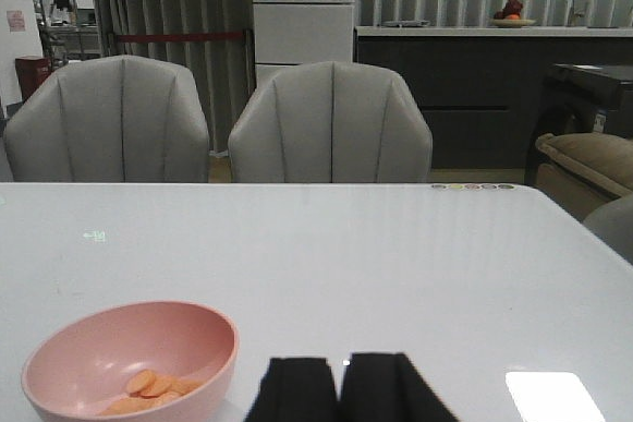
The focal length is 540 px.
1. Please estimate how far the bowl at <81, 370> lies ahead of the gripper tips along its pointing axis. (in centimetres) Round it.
around 23 cm
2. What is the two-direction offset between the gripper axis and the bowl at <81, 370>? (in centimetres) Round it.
18 cm left / 15 cm down
